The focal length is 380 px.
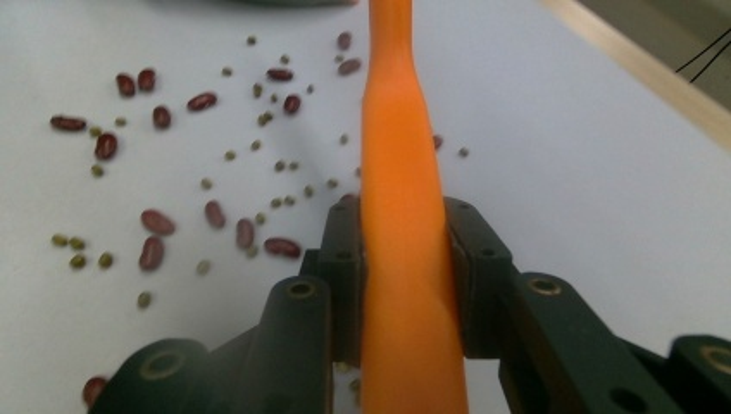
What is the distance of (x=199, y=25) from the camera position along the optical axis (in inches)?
9.65

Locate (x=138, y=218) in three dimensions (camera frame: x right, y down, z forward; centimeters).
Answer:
(-9.8, 0.5, 16.2)

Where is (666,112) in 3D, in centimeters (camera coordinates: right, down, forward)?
(22.5, -6.9, 27.7)

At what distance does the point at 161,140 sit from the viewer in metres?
0.187

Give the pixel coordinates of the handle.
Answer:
(400,173)

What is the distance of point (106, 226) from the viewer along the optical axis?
15.8 cm

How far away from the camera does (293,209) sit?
0.178m

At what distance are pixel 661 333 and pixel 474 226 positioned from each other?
151 mm

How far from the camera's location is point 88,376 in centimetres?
12.7

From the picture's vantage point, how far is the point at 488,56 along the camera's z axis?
0.280m

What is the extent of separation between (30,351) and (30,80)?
0.482ft

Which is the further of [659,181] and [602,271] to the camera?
[659,181]

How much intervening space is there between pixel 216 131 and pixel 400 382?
0.167 m

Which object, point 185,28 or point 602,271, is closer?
point 602,271

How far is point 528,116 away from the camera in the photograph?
24.8cm

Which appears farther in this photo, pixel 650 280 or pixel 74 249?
pixel 650 280

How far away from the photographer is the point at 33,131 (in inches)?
7.00

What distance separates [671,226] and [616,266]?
5.6cm
